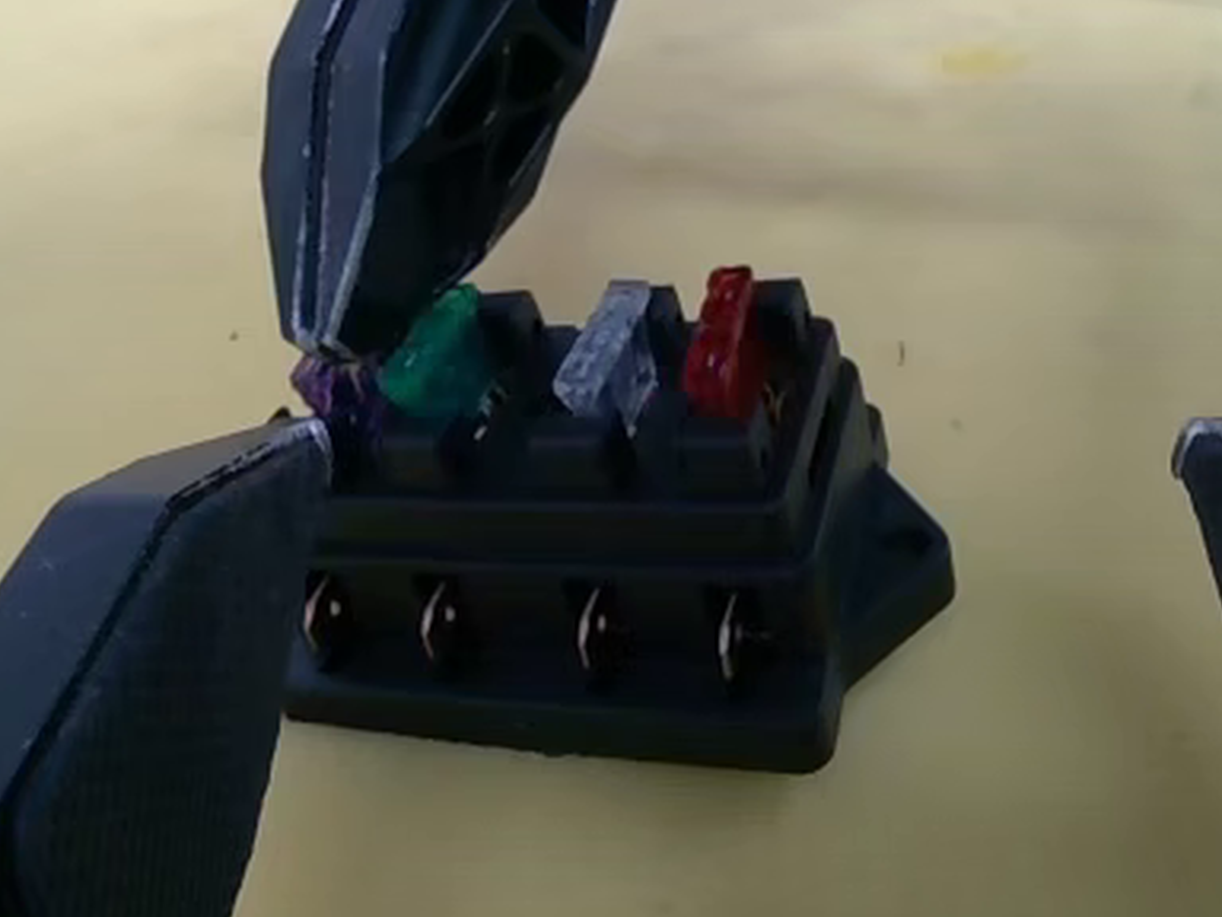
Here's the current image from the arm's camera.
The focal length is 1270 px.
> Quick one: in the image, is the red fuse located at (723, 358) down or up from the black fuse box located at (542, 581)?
Up
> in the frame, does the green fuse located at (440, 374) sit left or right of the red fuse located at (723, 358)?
Left
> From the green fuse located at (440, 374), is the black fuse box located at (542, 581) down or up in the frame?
Down
